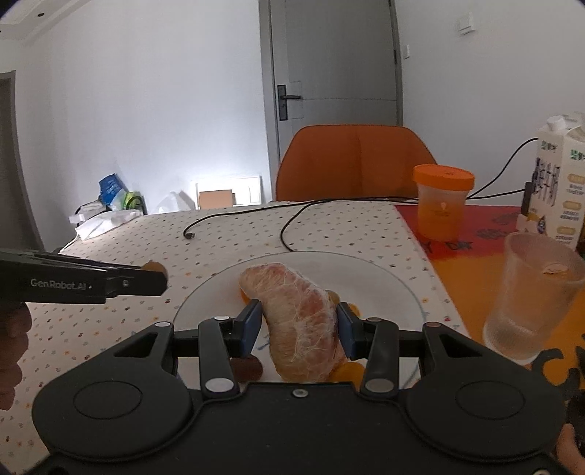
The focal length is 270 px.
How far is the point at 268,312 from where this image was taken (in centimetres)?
12.6

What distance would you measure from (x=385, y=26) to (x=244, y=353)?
1952 millimetres

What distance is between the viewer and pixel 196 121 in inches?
61.90

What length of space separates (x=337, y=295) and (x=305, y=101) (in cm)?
157.1

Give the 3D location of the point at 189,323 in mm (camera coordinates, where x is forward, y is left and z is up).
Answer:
(212, 95, -70)

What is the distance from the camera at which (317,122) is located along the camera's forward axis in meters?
1.592

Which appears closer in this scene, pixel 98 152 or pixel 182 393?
pixel 182 393

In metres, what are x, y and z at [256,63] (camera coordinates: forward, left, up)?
(1.423, 0.277, 1.109)

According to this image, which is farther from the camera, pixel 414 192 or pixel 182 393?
pixel 414 192

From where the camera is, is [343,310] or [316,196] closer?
[343,310]

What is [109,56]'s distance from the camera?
1.272 metres

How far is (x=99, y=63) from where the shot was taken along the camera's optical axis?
1284mm

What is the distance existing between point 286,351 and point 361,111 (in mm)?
1731

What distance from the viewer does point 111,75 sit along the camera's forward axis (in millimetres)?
1345

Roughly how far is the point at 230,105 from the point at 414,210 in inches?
57.87

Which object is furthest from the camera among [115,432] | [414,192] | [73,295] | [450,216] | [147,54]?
[147,54]

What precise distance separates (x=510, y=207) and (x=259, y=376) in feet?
2.121

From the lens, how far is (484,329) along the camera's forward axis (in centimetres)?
21.1

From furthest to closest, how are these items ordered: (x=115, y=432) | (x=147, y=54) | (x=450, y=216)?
(x=147, y=54)
(x=450, y=216)
(x=115, y=432)

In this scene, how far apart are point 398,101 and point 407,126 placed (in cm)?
18.3

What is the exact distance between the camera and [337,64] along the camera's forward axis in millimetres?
1429

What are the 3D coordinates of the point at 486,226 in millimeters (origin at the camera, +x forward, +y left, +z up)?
(425, -347, 28)

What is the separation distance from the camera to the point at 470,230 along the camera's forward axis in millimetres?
416
